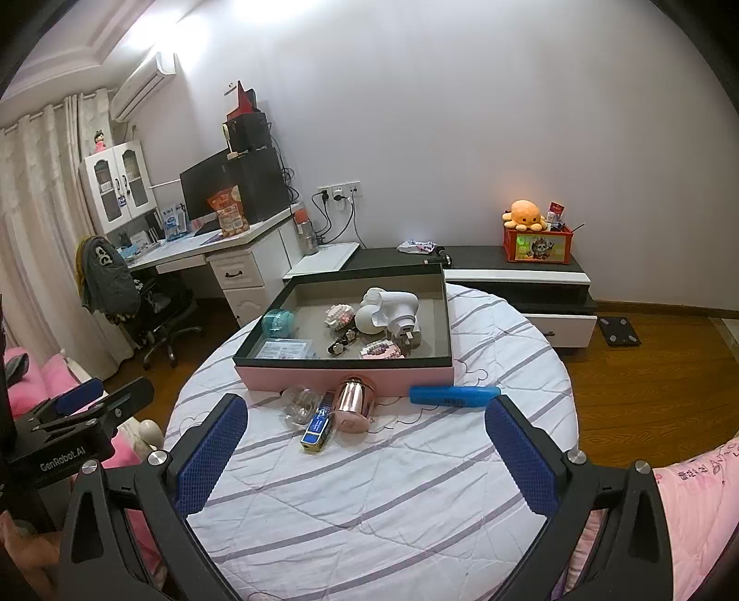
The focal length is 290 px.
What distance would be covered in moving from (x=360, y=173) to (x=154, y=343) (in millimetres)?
1971

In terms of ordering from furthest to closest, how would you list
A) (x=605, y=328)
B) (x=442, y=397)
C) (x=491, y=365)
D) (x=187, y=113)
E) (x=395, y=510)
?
(x=187, y=113) → (x=605, y=328) → (x=491, y=365) → (x=442, y=397) → (x=395, y=510)

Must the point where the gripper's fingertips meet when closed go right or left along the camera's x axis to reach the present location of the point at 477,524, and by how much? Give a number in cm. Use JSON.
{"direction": "right", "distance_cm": 9.5}

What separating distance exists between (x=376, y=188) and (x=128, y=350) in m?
2.414

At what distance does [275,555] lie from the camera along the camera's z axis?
7.18 inches

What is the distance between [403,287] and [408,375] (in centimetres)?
22.7

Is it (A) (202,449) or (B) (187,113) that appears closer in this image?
(A) (202,449)

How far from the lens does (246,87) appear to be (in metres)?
1.168

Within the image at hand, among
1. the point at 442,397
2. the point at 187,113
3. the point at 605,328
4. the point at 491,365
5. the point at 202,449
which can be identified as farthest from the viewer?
the point at 187,113

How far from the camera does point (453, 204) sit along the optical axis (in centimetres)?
132.9

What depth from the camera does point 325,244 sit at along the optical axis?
1.672 metres

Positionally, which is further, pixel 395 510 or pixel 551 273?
pixel 551 273

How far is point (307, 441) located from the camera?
283mm

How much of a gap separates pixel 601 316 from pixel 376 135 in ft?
5.368

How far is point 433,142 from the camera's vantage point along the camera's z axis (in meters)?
1.174

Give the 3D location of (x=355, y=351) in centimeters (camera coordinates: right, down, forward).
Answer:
(-1.3, 4.8, 40.8)

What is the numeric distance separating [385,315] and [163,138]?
2.395 m

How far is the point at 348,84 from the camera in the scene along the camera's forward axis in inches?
42.61

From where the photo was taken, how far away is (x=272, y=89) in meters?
1.160

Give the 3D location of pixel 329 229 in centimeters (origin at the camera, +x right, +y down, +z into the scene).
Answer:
(-20.6, -51.2, 161.1)

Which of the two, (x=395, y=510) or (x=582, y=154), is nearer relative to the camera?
(x=395, y=510)

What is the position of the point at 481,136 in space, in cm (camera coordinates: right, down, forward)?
(56.1, -86.7, 108.3)

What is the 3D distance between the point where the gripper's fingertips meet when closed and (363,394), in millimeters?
177

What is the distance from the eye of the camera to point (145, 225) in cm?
190.8

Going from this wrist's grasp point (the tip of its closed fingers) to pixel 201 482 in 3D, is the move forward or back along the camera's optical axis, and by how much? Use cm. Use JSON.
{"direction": "back", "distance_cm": 6.1}

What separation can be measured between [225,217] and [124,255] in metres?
1.392

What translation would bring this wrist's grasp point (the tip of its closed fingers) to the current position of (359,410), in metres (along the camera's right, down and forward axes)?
(-0.007, 0.058, 0.152)
